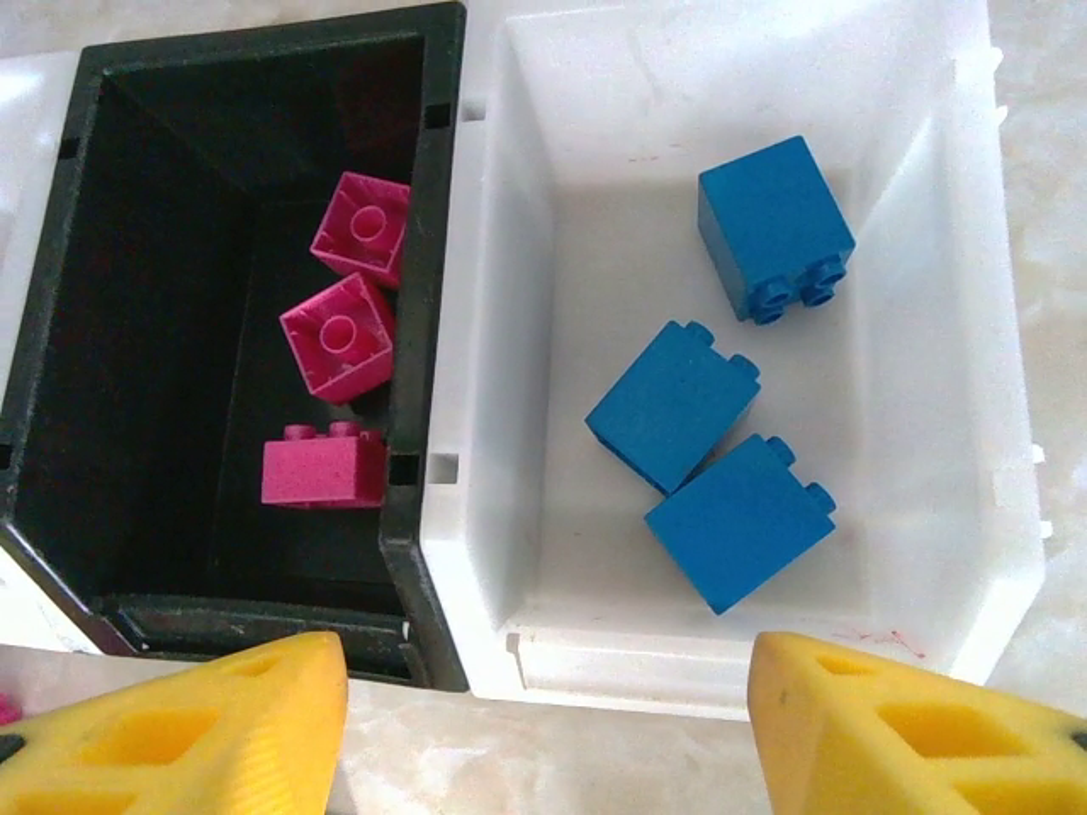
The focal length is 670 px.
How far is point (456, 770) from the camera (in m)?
0.209
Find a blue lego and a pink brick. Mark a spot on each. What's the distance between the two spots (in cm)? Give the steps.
Blue lego: at (771, 224), depth ≈ 18.9 cm
Pink brick: at (333, 471), depth ≈ 20.1 cm
Offset in the image plane ≈ 14.6 cm
Depth offset = 20.1 - 18.9 = 1.2 cm
Distance = √(offset in the image plane² + depth offset²) = √(14.6² + 1.2²) = 14.6 cm
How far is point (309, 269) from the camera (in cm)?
25.4
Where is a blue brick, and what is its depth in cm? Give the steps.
Pixel: (744, 518)
Opposite edges: (680, 566), (796, 479)
Span in the image = √((796 - 680)² + (566 - 479)²) = 145 px
Actual span ≈ 3.8 cm
Distance = focal length × actual span / span in the image = 670 × 3.8 / 145 = 17.6 cm
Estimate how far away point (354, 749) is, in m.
0.217
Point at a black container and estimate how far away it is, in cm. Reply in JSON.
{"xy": [209, 145], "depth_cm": 22.4}
